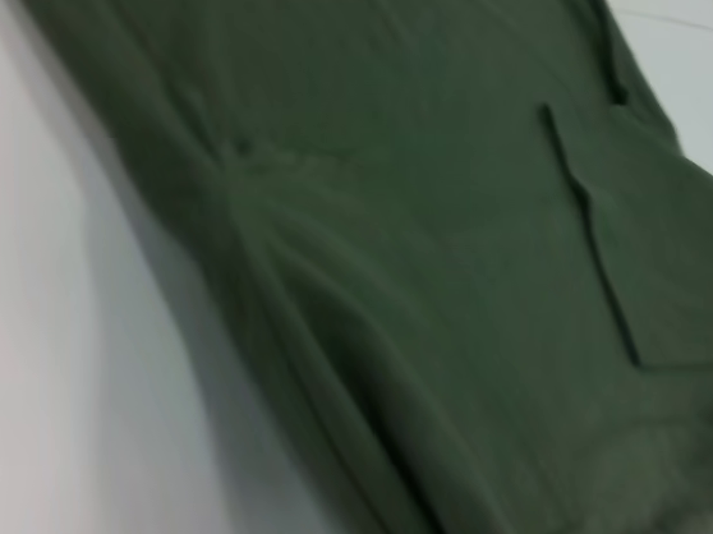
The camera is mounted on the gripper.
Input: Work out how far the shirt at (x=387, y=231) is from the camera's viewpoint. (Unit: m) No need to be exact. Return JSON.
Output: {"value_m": 0.35}
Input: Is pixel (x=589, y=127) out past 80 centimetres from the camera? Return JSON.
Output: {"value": false}
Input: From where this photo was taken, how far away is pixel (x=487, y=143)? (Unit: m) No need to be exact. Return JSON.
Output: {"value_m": 0.44}
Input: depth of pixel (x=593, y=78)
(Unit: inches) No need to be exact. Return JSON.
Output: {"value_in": 22}
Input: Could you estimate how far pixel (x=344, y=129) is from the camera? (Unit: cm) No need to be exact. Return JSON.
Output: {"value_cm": 37}
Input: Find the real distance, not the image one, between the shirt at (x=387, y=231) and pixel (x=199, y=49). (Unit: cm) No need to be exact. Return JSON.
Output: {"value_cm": 11}
